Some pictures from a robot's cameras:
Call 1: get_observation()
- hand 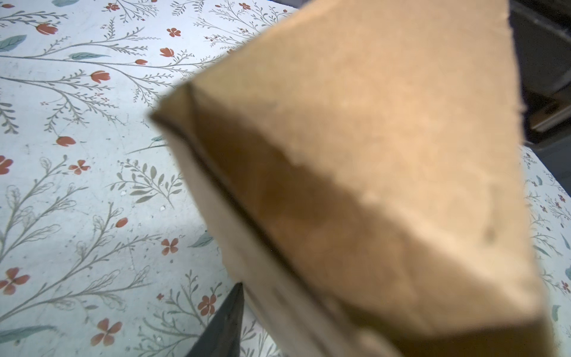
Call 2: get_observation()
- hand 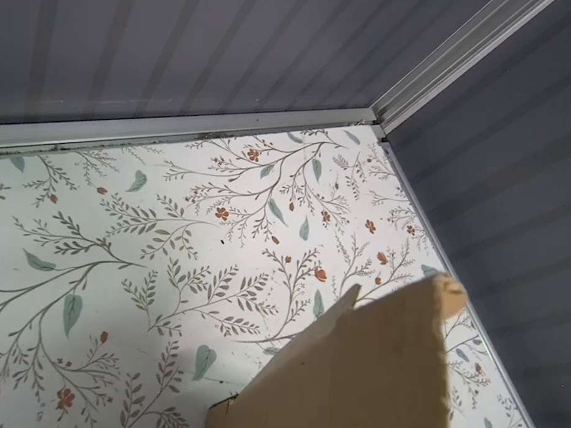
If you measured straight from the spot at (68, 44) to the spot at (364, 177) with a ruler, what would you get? It comes to 15.8 inches.
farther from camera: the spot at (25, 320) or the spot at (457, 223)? I think the spot at (457, 223).
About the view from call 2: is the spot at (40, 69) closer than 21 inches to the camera Yes.
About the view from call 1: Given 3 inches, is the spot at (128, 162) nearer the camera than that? No.
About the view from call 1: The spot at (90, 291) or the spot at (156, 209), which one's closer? Going with the spot at (90, 291).
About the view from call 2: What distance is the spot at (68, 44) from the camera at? The camera is 12.3 inches from the spot at (68, 44).
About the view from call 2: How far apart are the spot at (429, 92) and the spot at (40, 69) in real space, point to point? About 21.7 inches.
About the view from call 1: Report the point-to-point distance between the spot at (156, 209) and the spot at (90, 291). That's roughly 2.3 inches.
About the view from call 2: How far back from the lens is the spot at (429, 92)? It's about 27.2 inches away.
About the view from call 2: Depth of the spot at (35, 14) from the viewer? Depth: 10.9 inches.
